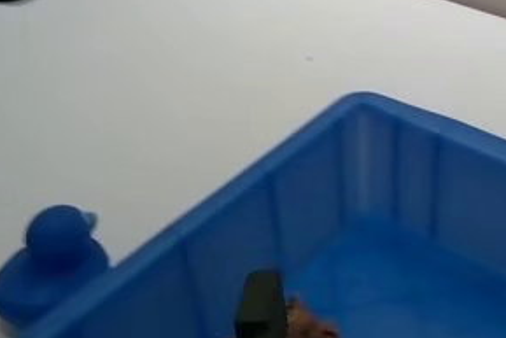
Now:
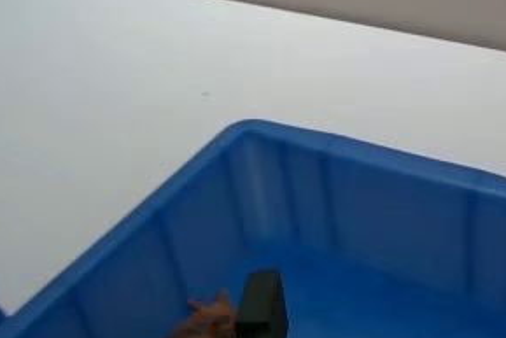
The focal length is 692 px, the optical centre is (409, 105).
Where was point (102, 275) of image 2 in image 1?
[210, 232]
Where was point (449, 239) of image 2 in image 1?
out of view
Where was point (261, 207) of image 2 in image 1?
[365, 183]
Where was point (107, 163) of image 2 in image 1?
[213, 118]
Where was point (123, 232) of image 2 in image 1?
[234, 191]
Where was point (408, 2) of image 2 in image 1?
out of view
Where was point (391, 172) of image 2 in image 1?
out of view
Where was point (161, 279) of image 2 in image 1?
[263, 243]
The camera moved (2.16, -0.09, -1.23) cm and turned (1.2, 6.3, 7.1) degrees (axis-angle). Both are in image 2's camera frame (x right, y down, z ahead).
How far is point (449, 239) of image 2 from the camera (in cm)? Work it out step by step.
Match in image 1: out of view, so can't triangulate
Estimated depth ~ 31.8 cm
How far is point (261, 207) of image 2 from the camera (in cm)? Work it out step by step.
Match in image 1: (365, 183)
Lens distortion: small
With the camera's turn undone = (365, 183) rotated by (-1.2, -6.3, -7.1) degrees = (299, 208)
Parallax in x = 299 - 261 = 38 px
Pixels from centre = 299 - 409 = -110 px
Depth = (focal length * move right - pixels from centre * move ahead) / parallax = (692 * 2.16 - (-110) * (-1.23)) / 38 = (1494.72 - 135.3) / 38 = 1359.42 / 38 = 35.8 cm
